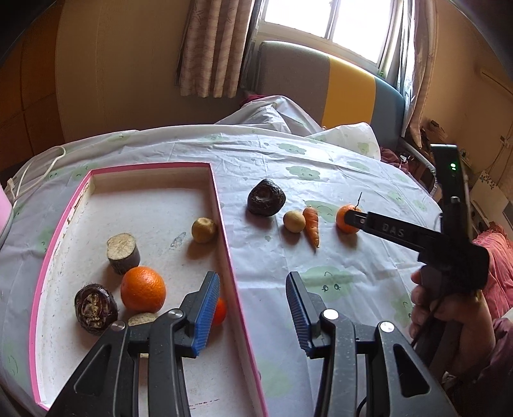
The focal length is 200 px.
Q: How do the carrot and the red tomato compare, which is closer to the camera?
A: The red tomato
Q: Ignore everything else; how wide is the dark wrinkled fruit at column 266, row 199? No need to be exact.
A: 4 centimeters
Q: Can the hand, opened 1.1 centimeters, get around the small yellow fruit at column 294, row 222? Reply YES or NO.
A: NO
